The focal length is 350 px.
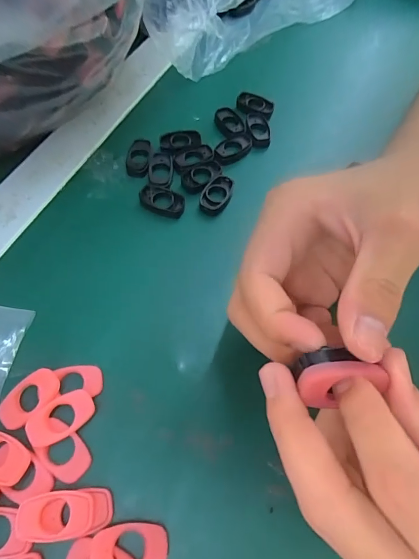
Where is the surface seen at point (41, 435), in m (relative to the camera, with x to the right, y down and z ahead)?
(-0.080, 0.074, 0.168)

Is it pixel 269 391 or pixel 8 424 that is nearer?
pixel 269 391

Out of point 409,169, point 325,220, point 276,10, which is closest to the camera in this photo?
point 325,220

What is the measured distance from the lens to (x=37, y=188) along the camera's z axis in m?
0.251

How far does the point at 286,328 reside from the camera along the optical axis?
0.126 metres

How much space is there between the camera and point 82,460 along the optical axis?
16.9 cm

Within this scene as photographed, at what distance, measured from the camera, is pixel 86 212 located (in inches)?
9.63

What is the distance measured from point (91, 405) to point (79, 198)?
0.470ft

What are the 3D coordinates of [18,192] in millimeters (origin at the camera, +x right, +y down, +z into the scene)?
(-133, -61, 246)

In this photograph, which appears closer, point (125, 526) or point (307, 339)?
point (307, 339)

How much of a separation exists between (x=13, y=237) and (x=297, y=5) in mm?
385

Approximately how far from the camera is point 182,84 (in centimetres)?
29.4

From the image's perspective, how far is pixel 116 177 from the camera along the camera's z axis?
0.832 feet

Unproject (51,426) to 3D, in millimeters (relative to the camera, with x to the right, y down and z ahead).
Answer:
(-77, 72, 172)

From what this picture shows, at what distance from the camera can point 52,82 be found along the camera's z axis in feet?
0.671

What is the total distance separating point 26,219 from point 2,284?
4.7 centimetres

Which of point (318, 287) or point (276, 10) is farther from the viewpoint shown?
point (276, 10)

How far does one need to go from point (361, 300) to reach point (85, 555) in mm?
157

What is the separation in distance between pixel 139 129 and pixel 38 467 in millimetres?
230

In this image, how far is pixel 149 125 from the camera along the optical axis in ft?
0.896

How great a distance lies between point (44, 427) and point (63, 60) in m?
0.194

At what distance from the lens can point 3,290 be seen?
0.216m

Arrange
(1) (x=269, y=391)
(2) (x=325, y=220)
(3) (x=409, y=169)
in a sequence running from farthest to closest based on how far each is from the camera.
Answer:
(3) (x=409, y=169) → (2) (x=325, y=220) → (1) (x=269, y=391)
